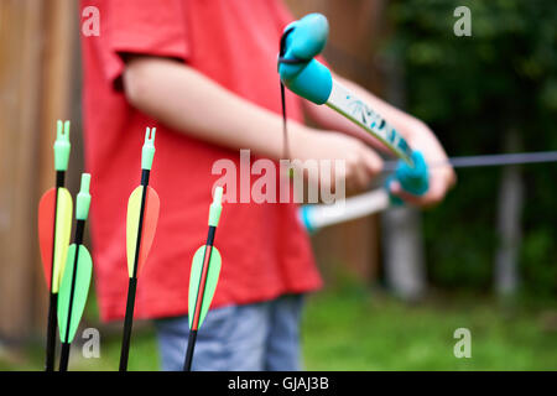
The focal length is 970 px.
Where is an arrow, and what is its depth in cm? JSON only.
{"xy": [56, 234], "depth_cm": 62.6}
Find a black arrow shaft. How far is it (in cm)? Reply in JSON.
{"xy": [134, 279], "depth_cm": 62.2}
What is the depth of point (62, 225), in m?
0.625
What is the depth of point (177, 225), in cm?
80.2
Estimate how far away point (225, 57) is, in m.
0.829
